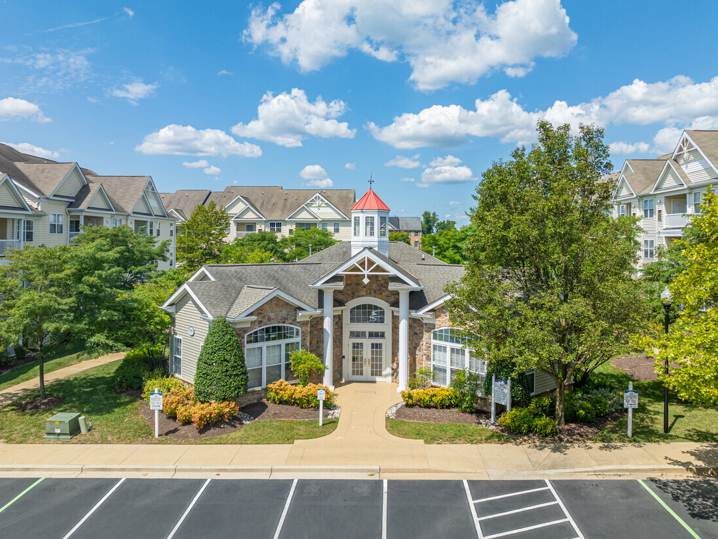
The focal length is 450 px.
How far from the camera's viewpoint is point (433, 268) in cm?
2289

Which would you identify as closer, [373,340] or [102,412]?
[102,412]

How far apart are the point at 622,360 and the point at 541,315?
16136mm

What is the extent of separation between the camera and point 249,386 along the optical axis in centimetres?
1862

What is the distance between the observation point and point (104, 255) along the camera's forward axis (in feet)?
62.9

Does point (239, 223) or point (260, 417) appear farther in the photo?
point (239, 223)

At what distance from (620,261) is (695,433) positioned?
22.7 feet

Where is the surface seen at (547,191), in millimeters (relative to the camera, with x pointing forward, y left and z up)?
(14796, -6122, 2525)

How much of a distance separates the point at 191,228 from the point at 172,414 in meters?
26.0

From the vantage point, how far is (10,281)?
17.5 meters

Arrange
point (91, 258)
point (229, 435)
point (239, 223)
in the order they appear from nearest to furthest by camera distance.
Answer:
point (229, 435) < point (91, 258) < point (239, 223)

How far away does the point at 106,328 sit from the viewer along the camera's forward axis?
18976 mm

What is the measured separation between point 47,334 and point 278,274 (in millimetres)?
10018

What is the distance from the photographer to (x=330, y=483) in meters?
12.7

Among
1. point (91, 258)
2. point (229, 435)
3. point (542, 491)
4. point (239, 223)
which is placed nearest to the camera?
point (542, 491)

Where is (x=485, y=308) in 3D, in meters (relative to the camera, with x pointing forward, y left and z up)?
(14.21, -3.96, -1.23)

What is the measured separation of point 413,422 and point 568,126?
11593 mm

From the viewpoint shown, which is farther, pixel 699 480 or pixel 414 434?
pixel 414 434

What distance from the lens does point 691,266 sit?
1203 cm

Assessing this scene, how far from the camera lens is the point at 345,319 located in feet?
70.9

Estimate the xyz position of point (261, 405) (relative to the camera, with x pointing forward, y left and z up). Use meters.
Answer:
(18.32, 4.01, -5.56)

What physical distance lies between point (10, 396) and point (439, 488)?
19211 millimetres

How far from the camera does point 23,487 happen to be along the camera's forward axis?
12347 millimetres
